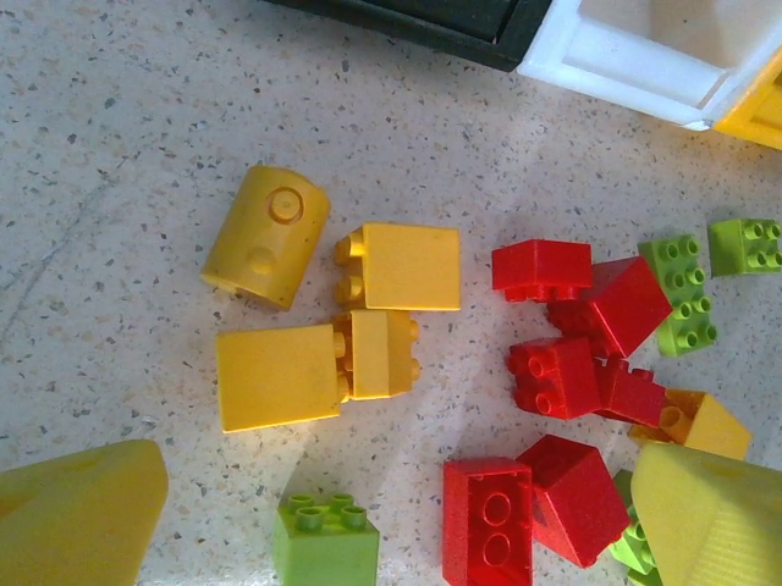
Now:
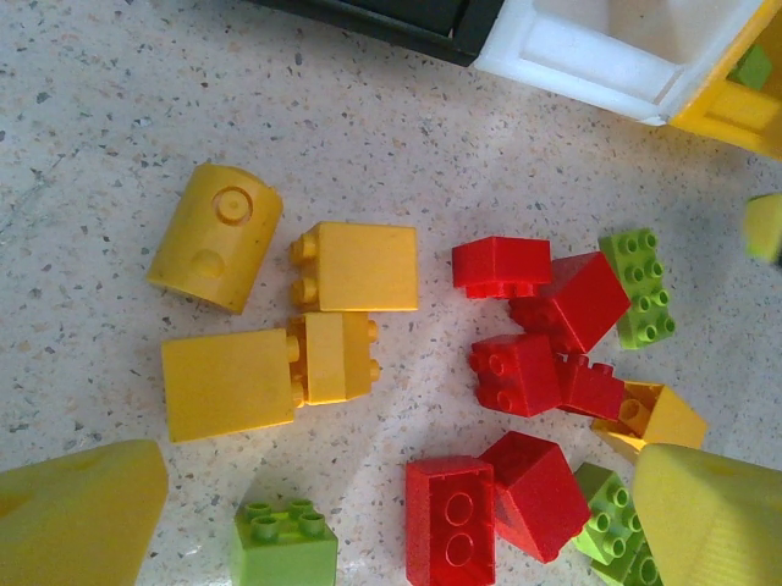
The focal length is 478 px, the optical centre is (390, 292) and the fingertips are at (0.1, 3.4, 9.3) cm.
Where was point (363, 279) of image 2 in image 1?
[408, 278]
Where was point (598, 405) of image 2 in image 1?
[637, 411]
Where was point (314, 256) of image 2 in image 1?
[361, 256]
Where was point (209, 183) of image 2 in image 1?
[263, 183]
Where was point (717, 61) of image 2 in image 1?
[765, 64]
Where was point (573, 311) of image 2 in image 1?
[613, 316]
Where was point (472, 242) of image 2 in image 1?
[512, 245]
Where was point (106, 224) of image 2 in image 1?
[164, 222]
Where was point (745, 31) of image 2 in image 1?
out of view
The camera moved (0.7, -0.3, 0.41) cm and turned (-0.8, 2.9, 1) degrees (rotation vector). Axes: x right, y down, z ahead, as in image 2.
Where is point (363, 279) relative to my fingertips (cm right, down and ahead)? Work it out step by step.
In image 1: (408, 278)
Lens distortion: small
Without the rotation = (408, 278) rotated by (0.8, -2.9, -1) degrees = (383, 271)
Shift in x = 383 − 363 = 20 px
Pixels from centre = 383 − 390 = -7 px
Depth = (focal length × move right − pixels from centre × move ahead) / shift = (478 × 0.7 − (-7) × 0.41) / 20 = (334.6 − (-2.87)) / 20 = 337.47 / 20 = 16.9 cm
Right of the camera = (x − centre x) × depth / focal length = (363 − 390) × 16.9 / 478 = -1.0 cm
Down from the camera = (y − centre y) × depth / focal length = (279 − 292) × 16.9 / 478 = -0.5 cm
From the fingertips = (right, down, depth) − fingertips = (-1.0, -0.5, 16.9) − (0.1, 3.4, 9.3) = (-1.1, -3.9, 7.6) cm
Between the fingers? no
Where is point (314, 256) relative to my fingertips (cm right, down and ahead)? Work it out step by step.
In image 1: (361, 256)
Lens distortion: small
Without the rotation = (361, 256) rotated by (0.8, -2.9, -1) degrees = (336, 250)
Shift in x = 336 − 314 = 22 px
Pixels from centre = 336 − 390 = -54 px
Depth = (focal length × move right − pixels from centre × move ahead) / shift = (478 × 0.7 − (-54) × 0.41) / 22 = (334.6 − (-22.14)) / 22 = 356.74 / 22 = 16.2 cm
Right of the camera = (x − centre x) × depth / focal length = (314 − 390) × 16.2 / 478 = -2.6 cm
Down from the camera = (y − centre y) × depth / focal length = (256 − 292) × 16.2 / 478 = -1.2 cm
From the fingertips = (right, down, depth) − fingertips = (-2.6, -1.2, 16.2) − (0.1, 3.4, 9.3) = (-2.7, -4.6, 6.9) cm
Between the fingers? no
